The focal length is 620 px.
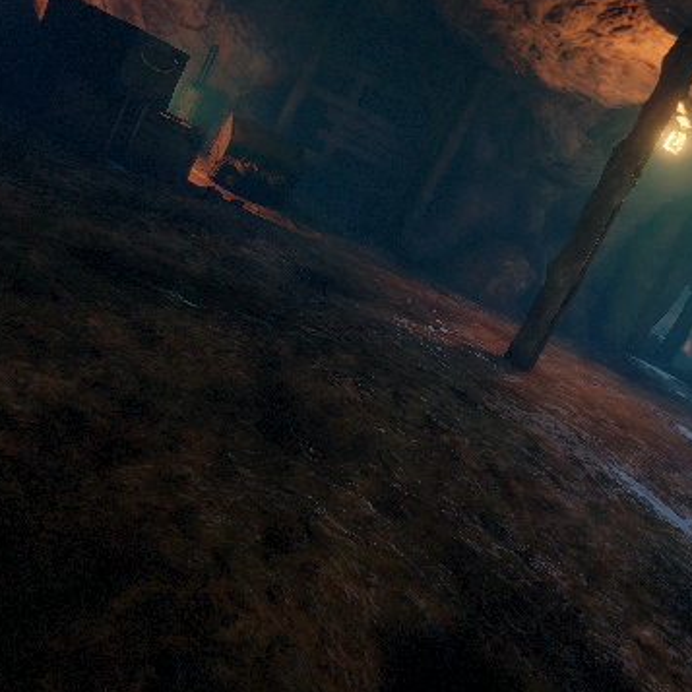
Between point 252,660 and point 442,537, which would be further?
point 442,537

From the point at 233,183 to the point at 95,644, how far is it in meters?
9.81

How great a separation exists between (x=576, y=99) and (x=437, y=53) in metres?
3.04

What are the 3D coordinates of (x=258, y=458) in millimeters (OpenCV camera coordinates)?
(-407, 509, 3025)

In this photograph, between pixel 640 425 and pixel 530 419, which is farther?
pixel 640 425

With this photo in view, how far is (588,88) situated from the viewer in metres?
10.6

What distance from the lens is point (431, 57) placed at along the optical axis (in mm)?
12415

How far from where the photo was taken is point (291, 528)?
2475mm

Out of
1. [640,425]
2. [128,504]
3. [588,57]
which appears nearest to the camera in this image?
[128,504]

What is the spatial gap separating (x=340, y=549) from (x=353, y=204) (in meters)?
12.7

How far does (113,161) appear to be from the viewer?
27.3ft

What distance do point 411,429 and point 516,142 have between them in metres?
11.7

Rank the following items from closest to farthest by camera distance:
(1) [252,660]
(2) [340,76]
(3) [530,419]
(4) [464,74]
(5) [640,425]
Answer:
(1) [252,660], (3) [530,419], (5) [640,425], (4) [464,74], (2) [340,76]

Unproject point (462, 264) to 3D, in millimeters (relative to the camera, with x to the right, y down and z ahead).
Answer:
(2584, -1853, 13565)

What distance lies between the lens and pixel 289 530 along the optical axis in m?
2.46

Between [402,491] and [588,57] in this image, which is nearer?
[402,491]

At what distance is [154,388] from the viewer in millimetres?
3215

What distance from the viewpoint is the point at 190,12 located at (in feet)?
39.6

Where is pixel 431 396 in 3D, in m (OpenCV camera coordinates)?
(0.64, 0.35, 4.72)

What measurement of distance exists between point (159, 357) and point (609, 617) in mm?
2663

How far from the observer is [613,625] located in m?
3.15

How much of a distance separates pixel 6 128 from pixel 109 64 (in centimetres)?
166

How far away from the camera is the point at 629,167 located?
24.5 ft
